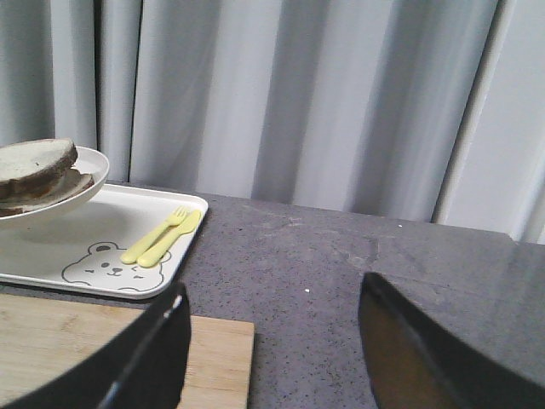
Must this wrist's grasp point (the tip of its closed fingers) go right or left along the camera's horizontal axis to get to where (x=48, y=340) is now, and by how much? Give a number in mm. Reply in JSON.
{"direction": "left", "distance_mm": 198}

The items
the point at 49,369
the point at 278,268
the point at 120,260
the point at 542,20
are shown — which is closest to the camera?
the point at 49,369

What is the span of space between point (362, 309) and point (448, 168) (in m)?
0.670

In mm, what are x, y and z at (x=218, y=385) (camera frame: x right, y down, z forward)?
(-43, 158, 350)

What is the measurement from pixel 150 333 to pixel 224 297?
0.409 meters

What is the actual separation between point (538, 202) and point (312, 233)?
375 millimetres

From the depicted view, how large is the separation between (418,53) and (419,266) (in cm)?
33.0

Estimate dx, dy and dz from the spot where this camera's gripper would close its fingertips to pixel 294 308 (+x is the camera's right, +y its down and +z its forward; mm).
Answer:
(25, 98, 362)

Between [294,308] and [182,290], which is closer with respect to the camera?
[182,290]

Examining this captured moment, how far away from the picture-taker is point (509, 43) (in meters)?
0.611

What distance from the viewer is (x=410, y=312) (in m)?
0.090

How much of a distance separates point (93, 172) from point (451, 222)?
58.0cm

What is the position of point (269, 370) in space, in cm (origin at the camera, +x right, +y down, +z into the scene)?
(0.0, 16.3, 39.3)

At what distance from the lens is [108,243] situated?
55.2 cm

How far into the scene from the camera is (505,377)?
0.067 metres

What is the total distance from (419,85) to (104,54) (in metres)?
0.508

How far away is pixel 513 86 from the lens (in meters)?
0.633

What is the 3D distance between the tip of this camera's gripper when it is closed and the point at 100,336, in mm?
324

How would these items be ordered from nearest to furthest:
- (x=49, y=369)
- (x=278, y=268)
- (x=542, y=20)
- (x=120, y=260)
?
(x=49, y=369)
(x=120, y=260)
(x=278, y=268)
(x=542, y=20)

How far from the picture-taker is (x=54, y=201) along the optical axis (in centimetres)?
48.7

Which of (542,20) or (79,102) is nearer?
(542,20)

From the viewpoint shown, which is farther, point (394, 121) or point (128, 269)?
point (394, 121)

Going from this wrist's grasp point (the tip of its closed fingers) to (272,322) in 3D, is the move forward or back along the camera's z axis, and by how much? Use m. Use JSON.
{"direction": "forward", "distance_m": 0.338}

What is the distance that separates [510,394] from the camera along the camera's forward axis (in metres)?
0.061

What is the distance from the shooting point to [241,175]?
756mm

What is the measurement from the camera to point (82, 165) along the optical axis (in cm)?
57.2

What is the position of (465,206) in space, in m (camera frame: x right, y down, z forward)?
(0.332, 0.020, 0.716)
